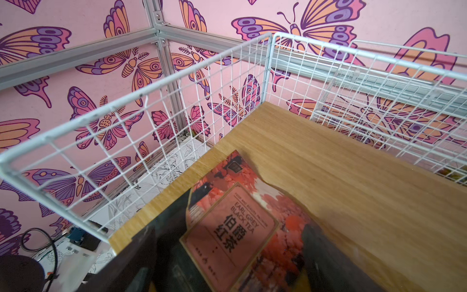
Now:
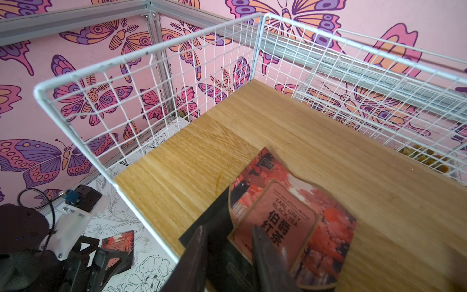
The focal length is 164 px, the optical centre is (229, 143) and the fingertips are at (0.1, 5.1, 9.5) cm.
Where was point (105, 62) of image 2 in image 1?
[91, 113]
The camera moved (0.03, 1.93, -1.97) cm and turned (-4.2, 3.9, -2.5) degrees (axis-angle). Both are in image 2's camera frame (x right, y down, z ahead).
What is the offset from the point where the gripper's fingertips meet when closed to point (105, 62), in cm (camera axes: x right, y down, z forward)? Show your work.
Same point in image 1: (91, 113)
Lens distortion: small
Without the rotation = (91, 113) rotated by (4.2, -3.9, 2.5) degrees = (70, 91)
Shift in x = 70 - 105 = -35 px
Pixels from centre = 70 - 229 = -159 px
Depth = (focal length * move right - pixels from centre * move ahead) / shift = (164 * 0.03 - (-159) * (-1.97)) / (-35) = (4.92 - 313.23) / (-35) = -308.31 / (-35) = 8.8 cm
Right of the camera: about -6.7 cm
Down from the camera: about -4.0 cm
From the fingertips = (right, down, depth) - fingertips = (-6.7, -4.0, 8.8) - (0.1, 5.1, 9.5) = (-6.8, -9.1, -0.7) cm
Between the fingers? no
